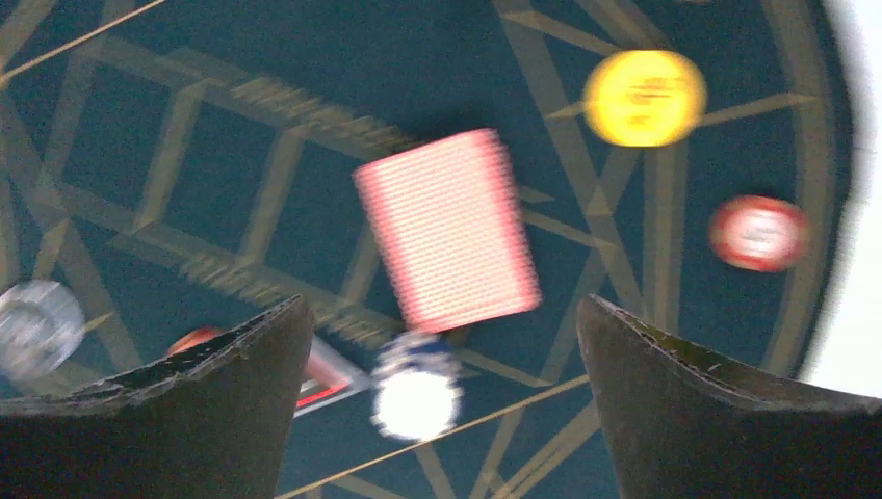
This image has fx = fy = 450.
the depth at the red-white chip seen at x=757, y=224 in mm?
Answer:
239 millimetres
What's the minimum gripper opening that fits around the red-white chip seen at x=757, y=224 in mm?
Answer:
54 millimetres
